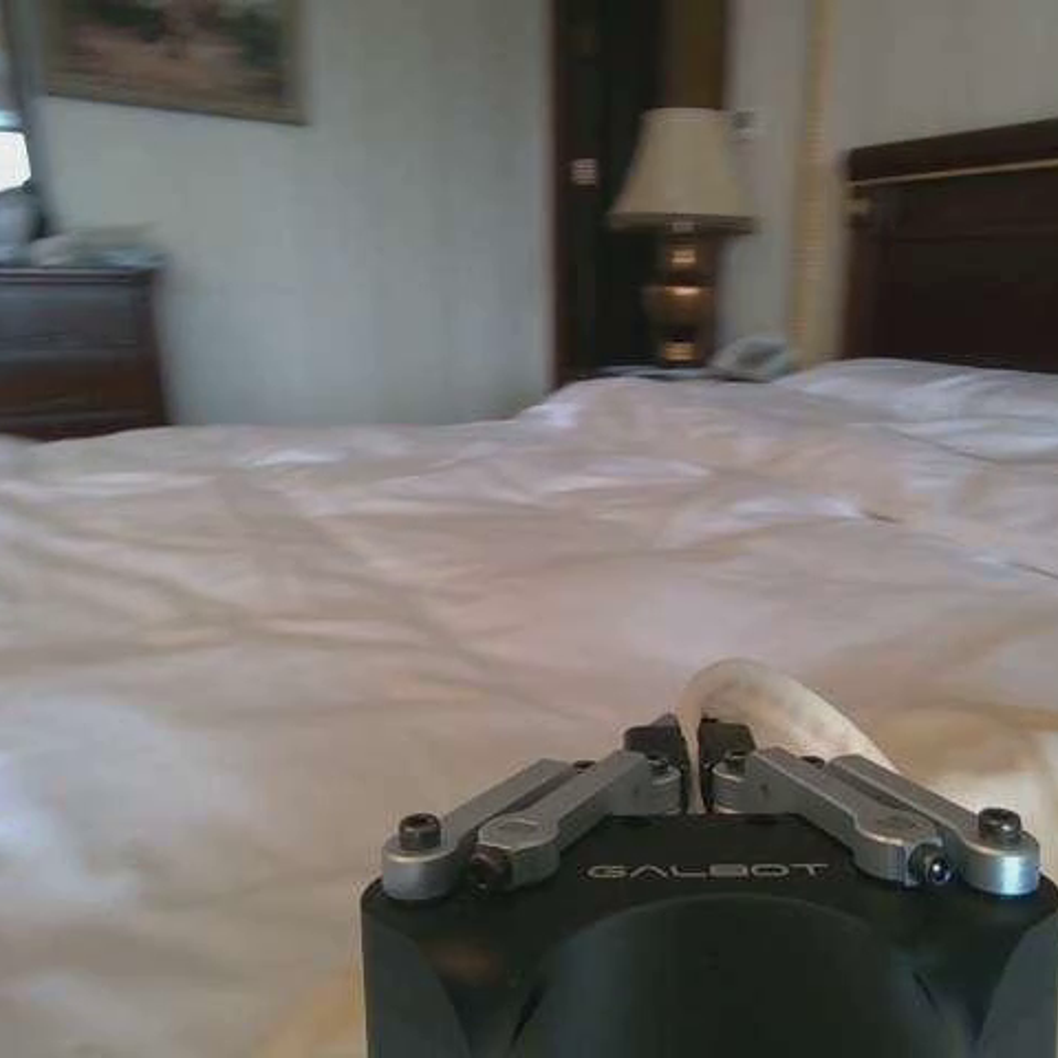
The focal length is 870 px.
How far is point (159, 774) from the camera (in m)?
0.448
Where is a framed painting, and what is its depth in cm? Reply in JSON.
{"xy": [212, 56], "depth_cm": 292.4}
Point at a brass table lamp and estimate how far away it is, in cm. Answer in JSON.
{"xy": [682, 192], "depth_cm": 244.6}
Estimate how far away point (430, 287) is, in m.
3.535
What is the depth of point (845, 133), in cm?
231.8
